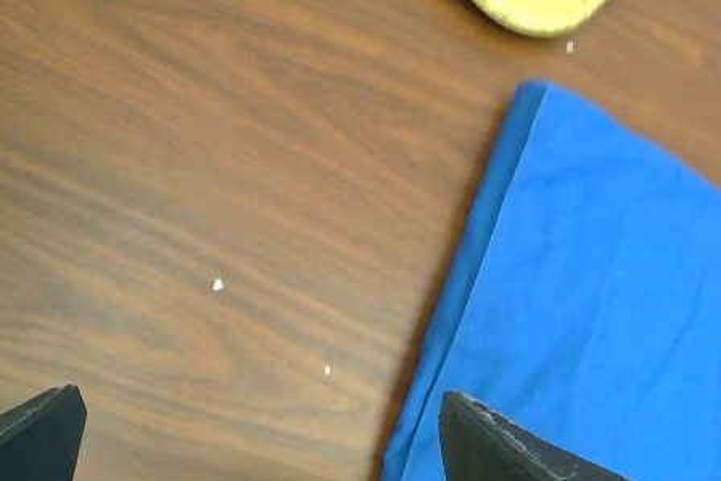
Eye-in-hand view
### Along the approach axis only, how far from the fingertips to the blue cloth @ 617,311?
1: 4 centimetres 2: 37 centimetres 3: 17 centimetres 4: 8 centimetres
3

### how much to nudge the hand left or right for the blue cloth @ 617,311
1: left by 21 centimetres 2: right by 21 centimetres
2

